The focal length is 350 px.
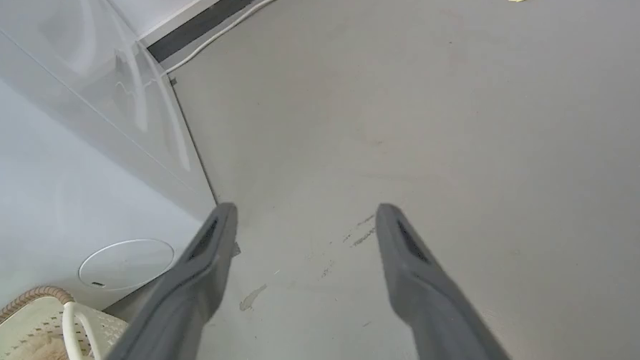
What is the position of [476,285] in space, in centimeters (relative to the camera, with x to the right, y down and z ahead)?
(17.6, 12.0, 40.2)

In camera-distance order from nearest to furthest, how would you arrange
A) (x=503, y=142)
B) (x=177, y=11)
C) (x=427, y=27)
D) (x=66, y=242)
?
(x=66, y=242), (x=503, y=142), (x=427, y=27), (x=177, y=11)

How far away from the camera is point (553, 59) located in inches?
20.35

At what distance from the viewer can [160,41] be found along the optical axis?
0.78 m

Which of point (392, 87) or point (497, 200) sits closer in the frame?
point (497, 200)

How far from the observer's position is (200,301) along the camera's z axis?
0.256 feet

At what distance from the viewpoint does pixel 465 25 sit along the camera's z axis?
0.60 metres

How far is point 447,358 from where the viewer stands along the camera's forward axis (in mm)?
67

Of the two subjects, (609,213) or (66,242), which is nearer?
(66,242)

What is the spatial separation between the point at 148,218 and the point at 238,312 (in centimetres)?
17.5

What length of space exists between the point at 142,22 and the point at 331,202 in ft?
1.99

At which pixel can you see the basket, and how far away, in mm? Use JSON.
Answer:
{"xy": [69, 326], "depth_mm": 313}

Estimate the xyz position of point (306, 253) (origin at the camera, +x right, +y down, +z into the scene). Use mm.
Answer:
(-18, 99, 477)

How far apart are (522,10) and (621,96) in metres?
0.21

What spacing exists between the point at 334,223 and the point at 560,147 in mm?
300

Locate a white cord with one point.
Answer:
(269, 1)

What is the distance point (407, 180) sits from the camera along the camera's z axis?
49.1 cm

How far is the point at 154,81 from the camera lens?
0.65 meters

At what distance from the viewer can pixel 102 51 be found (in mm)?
449
